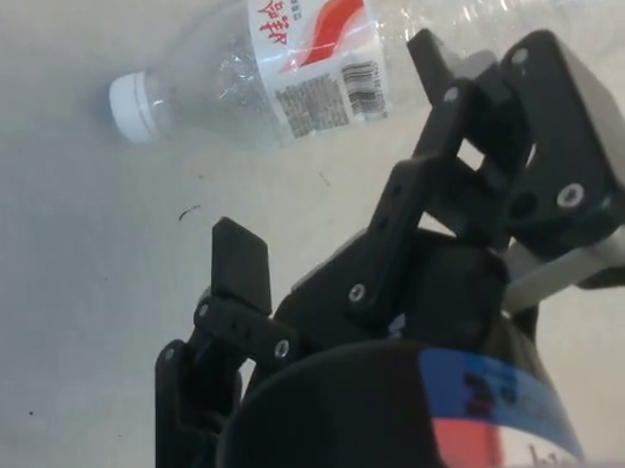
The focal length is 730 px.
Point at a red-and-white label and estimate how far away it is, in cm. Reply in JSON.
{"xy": [313, 23], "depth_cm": 28.9}
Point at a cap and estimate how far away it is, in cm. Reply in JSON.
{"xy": [133, 113], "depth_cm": 32.6}
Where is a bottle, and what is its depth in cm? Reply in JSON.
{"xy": [302, 59], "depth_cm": 29.0}
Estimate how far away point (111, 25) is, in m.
0.34
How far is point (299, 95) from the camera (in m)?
0.30
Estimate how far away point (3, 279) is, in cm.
44.3
